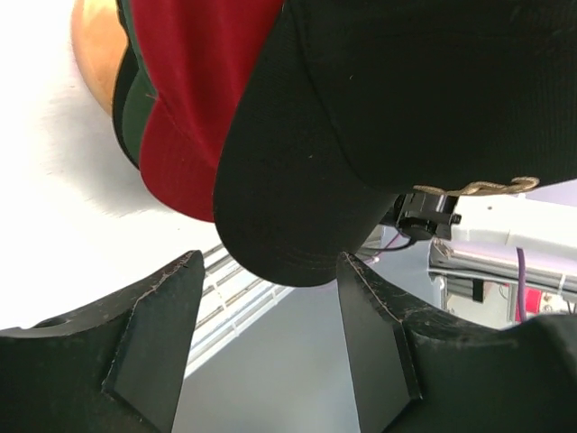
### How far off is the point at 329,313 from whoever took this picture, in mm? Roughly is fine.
Somewhere near 551 millimetres.

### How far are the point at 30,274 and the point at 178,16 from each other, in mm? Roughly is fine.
roughly 225 millimetres

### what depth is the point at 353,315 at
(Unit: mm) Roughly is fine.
The camera is 115 millimetres from the point at 353,315.

